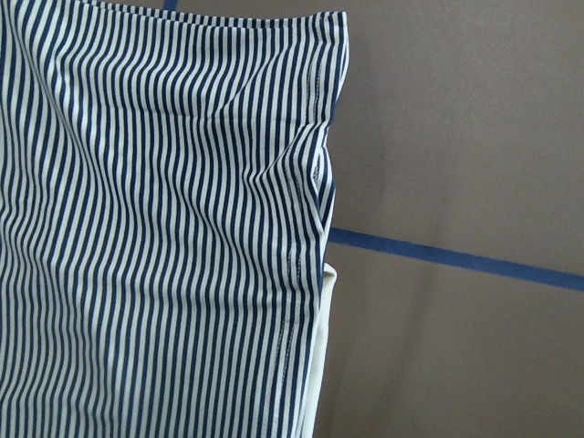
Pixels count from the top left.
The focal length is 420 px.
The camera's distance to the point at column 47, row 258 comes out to 0.280 m.
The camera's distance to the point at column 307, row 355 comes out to 0.268 m.
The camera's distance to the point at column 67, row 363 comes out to 0.285 m.
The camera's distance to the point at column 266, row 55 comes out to 0.283 m.
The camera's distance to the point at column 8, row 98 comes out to 0.295 m.
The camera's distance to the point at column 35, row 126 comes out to 0.293 m.
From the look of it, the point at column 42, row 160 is 0.289 m from the camera.
